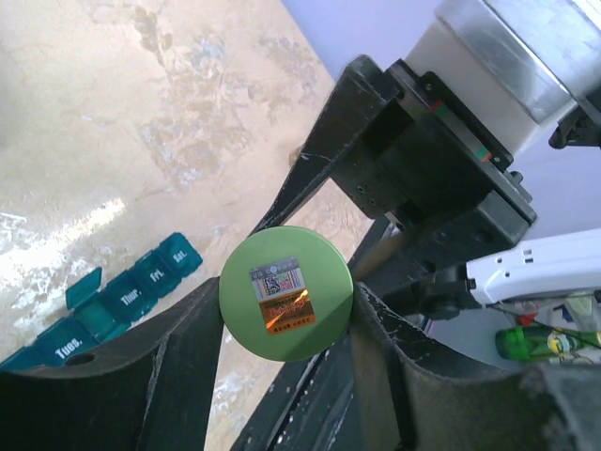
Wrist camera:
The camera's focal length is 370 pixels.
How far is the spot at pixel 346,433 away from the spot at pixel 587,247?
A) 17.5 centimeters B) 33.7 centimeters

B

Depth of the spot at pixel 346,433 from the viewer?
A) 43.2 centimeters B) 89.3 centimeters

A

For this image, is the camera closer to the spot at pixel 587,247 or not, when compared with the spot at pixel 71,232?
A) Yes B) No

B

